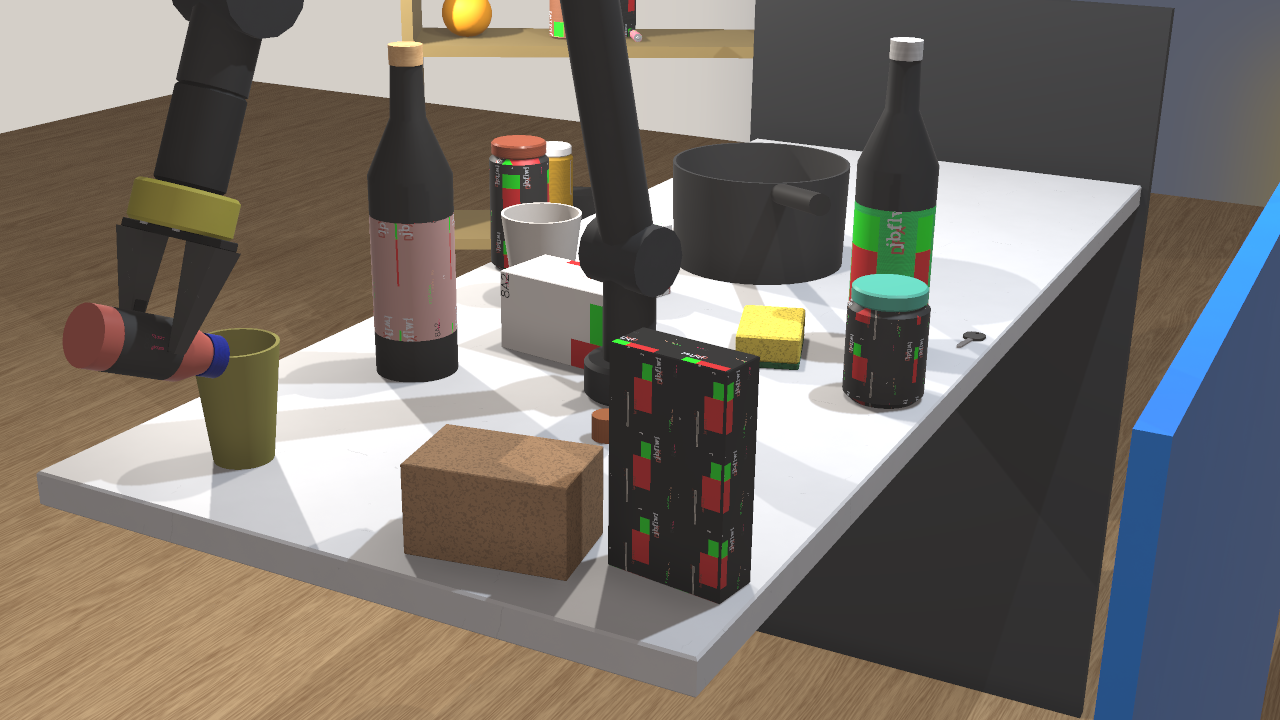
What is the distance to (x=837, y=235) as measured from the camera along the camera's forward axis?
5.744ft

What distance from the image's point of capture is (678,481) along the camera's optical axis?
104.8 centimetres

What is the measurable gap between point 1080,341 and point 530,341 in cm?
107.6

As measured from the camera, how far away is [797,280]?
1729 millimetres

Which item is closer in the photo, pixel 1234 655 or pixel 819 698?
pixel 1234 655

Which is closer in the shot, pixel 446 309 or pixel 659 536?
pixel 659 536

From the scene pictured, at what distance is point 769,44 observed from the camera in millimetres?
2362

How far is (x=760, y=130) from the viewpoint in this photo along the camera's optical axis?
2.412 meters

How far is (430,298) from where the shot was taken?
4.626ft

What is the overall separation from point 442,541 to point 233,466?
0.238 meters

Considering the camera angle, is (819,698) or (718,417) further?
(819,698)

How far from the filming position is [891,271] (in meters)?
1.462

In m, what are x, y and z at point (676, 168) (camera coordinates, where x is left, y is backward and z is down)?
(-0.041, -1.750, -0.214)

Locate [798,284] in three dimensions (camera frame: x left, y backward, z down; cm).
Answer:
(-17.4, -172.6, -8.3)

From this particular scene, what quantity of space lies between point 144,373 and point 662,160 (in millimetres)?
5043

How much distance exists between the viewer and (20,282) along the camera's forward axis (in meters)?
4.469

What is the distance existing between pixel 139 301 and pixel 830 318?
779 millimetres
